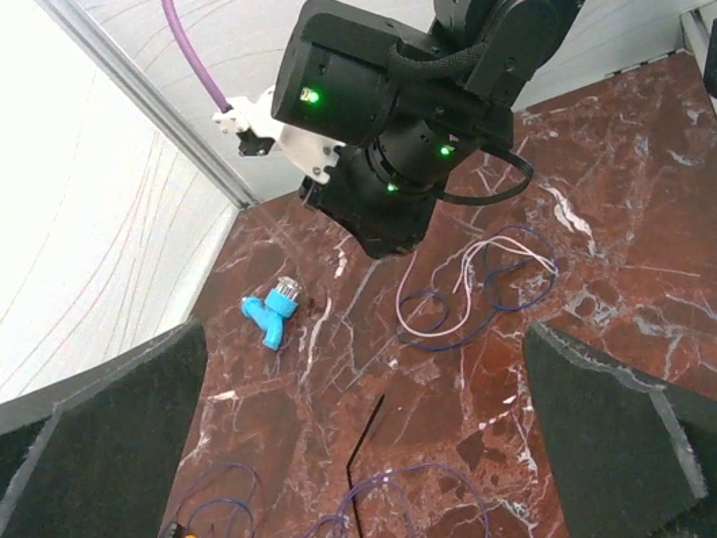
1. Camera-to-pixel 220,266 range? Give it in millimeters.
843mm
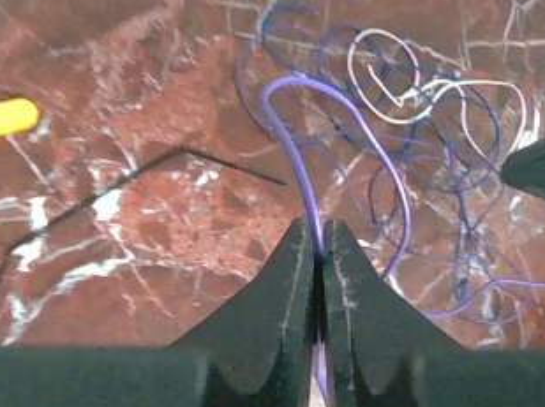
2. Camera-to-pixel 459,41 range? Give it in millimeters.
580mm
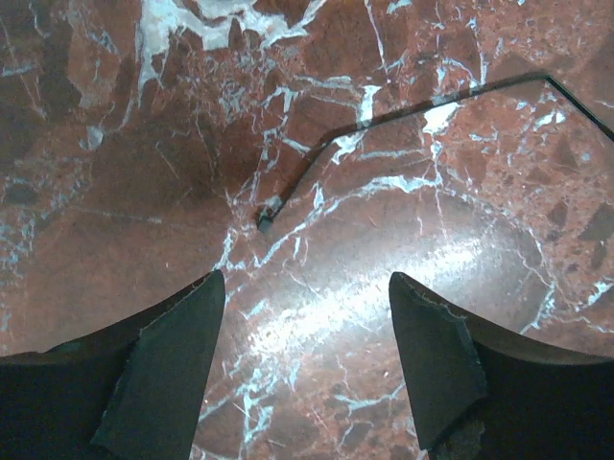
3. Camera-to-pixel 559,149 range? Give it in millimeters.
207mm
